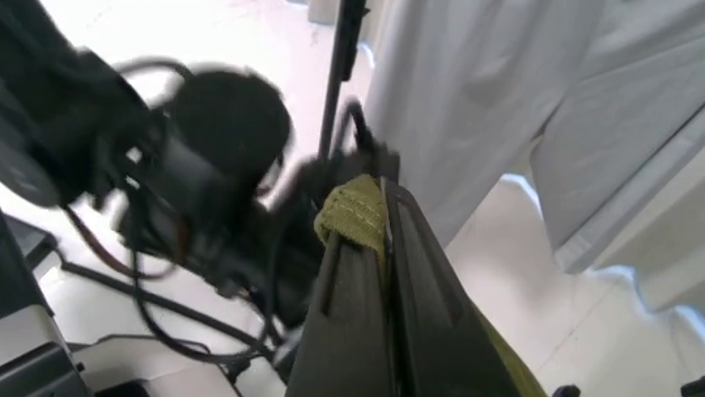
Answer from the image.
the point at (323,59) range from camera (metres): 1.58
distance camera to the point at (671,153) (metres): 0.57
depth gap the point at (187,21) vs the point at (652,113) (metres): 1.03
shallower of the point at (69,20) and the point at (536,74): point at (536,74)
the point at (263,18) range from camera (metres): 1.68
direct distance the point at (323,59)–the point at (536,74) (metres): 1.17
